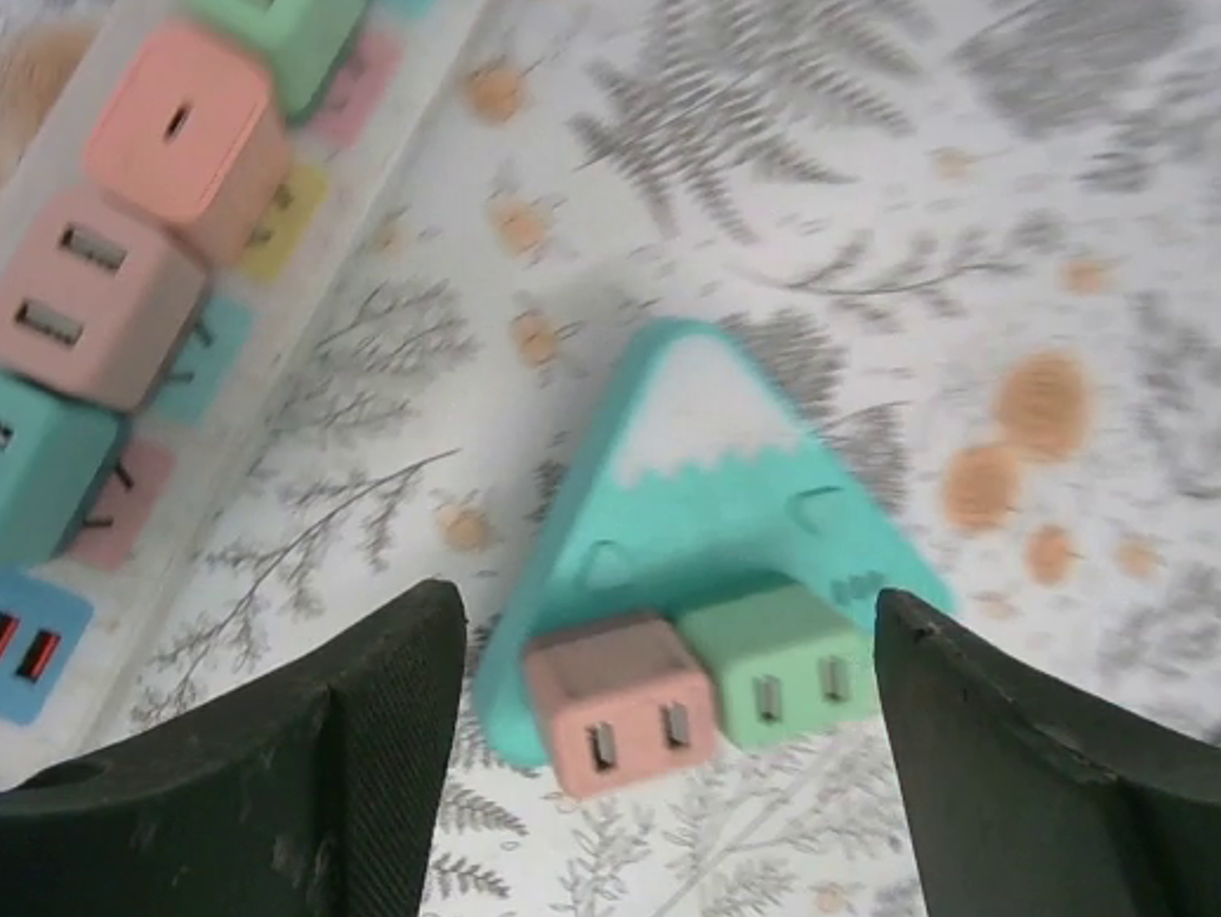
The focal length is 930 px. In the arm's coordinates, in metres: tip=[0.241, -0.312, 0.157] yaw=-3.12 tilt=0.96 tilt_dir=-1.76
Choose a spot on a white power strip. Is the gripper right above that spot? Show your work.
White power strip: at (418, 31)
Spot straight below the gripper: (562, 580)
Error right in the image ≈ -0.040 m
Error up in the image ≈ 0.151 m
Image right, in the arm's axes = (cos(yaw), sin(yaw)) = (cos(-3.12), sin(-3.12)) = (-1.000, -0.022)
Image up, in the arm's axes = (-sin(yaw), cos(yaw)) = (0.022, -1.000)
Move = error right · image right + error up · image up = -0.040 · (-1.000, -0.022) + 0.151 · (0.022, -1.000) = (0.043, -0.150) m
Target = tip + move = (0.241, -0.312) + (0.043, -0.150) = (0.284, -0.462) m
Length of the move = √(0.043² + (-0.150)²) = 0.156 m
Lined up (within 0.02 m)? 0.156 ≥ 0.02, so no
